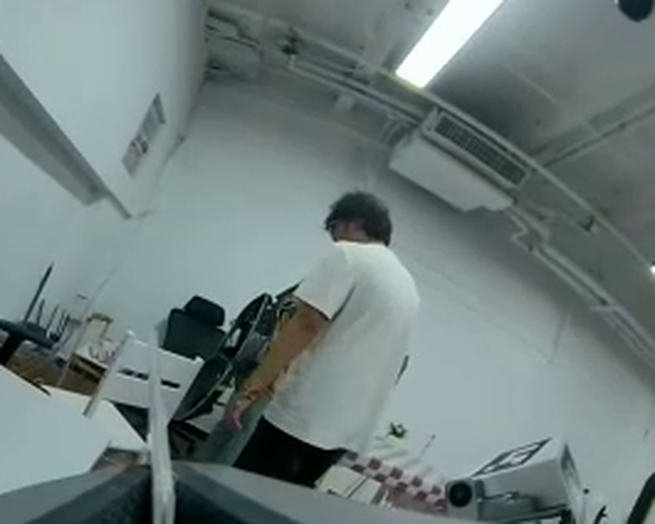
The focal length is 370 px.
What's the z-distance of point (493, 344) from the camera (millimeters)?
3575 mm.
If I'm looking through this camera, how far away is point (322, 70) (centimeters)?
Depth: 276.1 cm.
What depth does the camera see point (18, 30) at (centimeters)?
74.4 cm from the camera.
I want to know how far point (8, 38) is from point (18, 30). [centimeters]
I'd say 5.0 cm.
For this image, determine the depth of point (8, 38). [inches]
Approximately 28.1 in.
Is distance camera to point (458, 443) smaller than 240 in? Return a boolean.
True
